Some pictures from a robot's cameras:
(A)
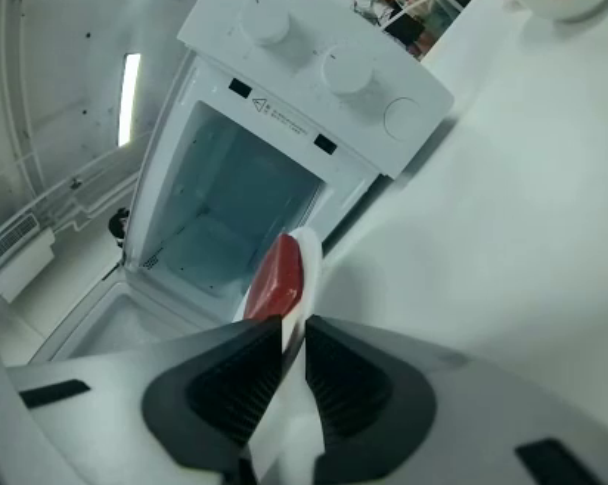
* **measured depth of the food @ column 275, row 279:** 143 mm
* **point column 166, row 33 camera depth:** 2145 mm
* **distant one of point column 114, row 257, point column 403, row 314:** Point column 114, row 257
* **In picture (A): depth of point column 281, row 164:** 457 mm
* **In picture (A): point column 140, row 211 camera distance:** 256 mm
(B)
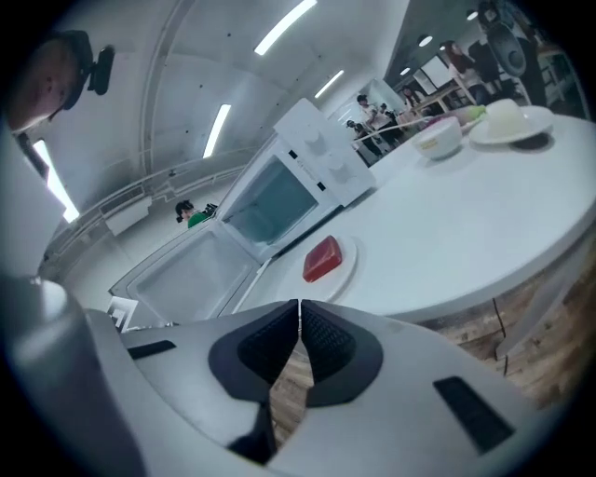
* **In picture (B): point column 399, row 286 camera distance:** 97 mm
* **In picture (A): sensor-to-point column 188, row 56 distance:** 157 mm
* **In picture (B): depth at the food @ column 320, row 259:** 186 mm
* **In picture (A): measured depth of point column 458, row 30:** 231 mm
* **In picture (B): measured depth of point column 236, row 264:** 404 mm
